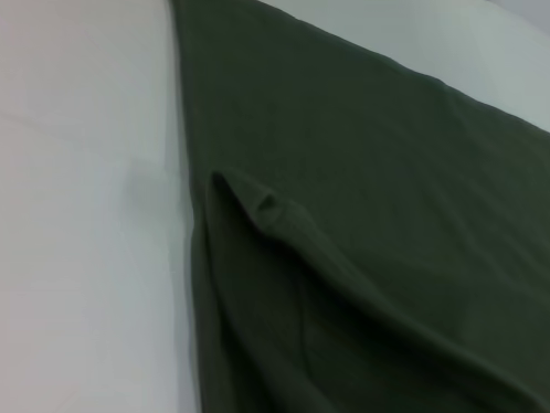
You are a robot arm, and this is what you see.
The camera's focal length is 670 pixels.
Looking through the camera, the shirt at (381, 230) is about 13.8 in away.
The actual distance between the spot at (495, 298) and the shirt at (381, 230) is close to 2.8 in.
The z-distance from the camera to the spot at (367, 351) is 10.9 in.
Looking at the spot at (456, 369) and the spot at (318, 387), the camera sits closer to the spot at (318, 387).
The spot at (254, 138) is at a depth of 13.8 in.
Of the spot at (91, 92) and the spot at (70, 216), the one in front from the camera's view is the spot at (70, 216).
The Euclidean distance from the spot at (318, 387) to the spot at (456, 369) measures 3.1 in.
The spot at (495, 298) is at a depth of 14.0 in.
